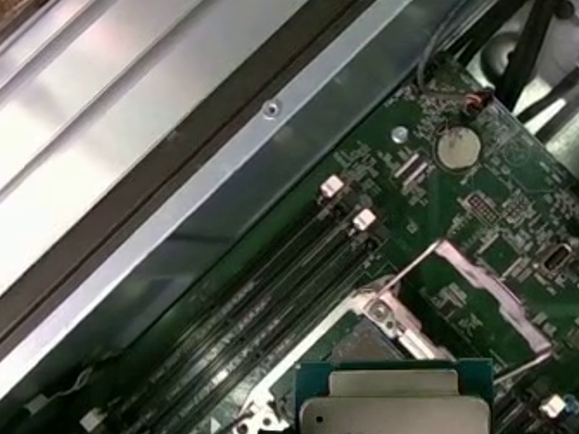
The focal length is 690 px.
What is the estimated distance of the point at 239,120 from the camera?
17.4 cm

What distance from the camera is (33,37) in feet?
1.156

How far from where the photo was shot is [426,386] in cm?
16.3

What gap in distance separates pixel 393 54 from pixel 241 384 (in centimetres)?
16.3

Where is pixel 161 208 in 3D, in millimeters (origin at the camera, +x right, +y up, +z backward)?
(-32, 2, -175)

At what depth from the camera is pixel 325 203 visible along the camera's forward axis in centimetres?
31.5

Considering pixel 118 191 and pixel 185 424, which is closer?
pixel 118 191

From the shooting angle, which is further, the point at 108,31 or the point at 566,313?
the point at 108,31

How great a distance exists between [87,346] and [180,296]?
5.2 cm

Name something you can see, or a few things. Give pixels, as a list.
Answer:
- cover [493, 291]

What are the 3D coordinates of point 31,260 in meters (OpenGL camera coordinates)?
(-0.126, -0.021, -0.349)

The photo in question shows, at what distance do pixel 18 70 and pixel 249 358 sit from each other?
18.5 centimetres

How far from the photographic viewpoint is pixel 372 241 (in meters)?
0.313

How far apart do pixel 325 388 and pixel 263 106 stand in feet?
0.234

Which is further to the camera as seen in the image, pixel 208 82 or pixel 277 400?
pixel 208 82

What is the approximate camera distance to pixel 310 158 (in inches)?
12.35

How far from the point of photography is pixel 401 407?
0.150m

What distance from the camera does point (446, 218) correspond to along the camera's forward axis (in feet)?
1.025
